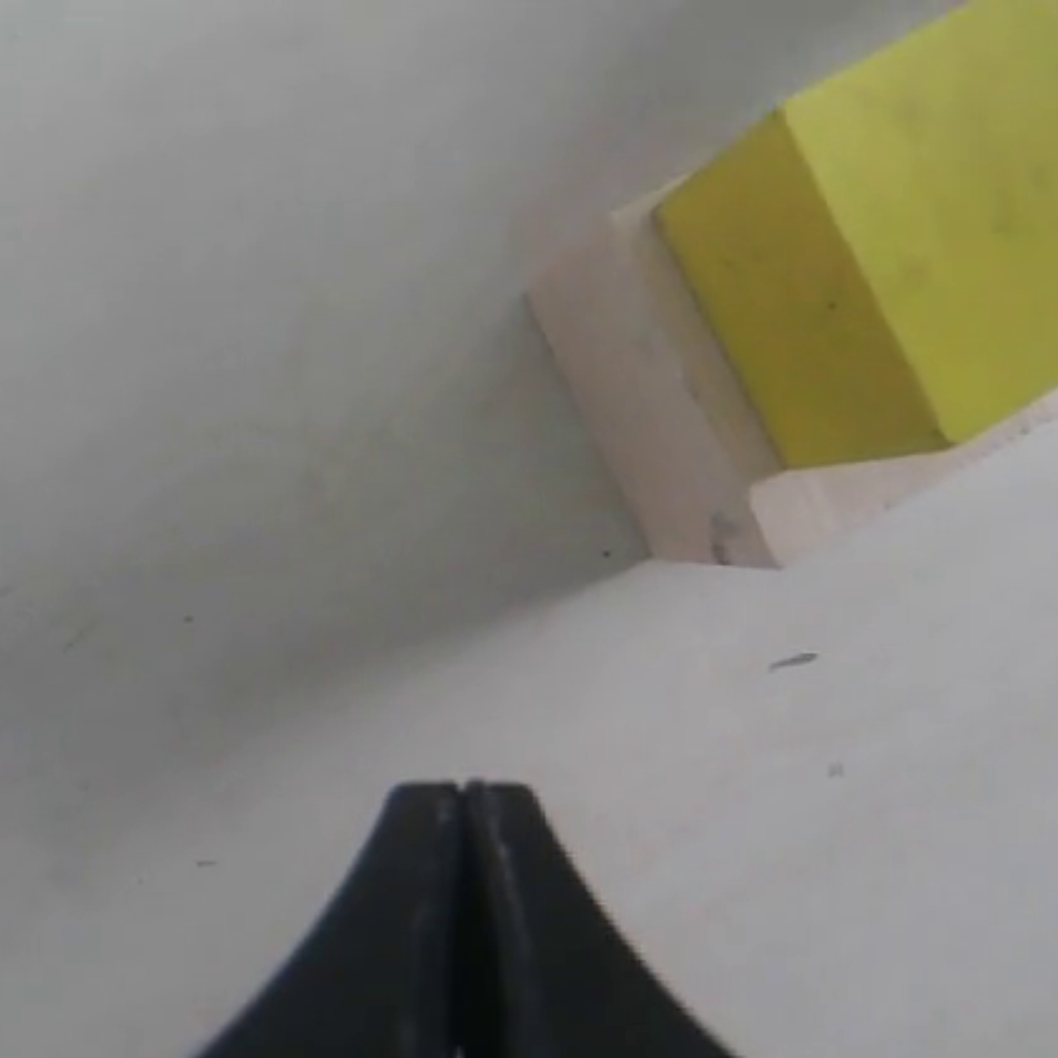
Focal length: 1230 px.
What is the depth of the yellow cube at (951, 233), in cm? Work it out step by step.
True size ≈ 5.7 cm
Edges: (860, 65), (1039, 394)
Size in pixels = sqrt((1039 - 860)^2 + (394 - 65)^2) = 375 px
Depth = focal length * true size / size in pixels = 1230 * 5.7 / 375 = 18.7 cm
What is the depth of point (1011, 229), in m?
0.193
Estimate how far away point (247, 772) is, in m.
0.311
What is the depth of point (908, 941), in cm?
34.3
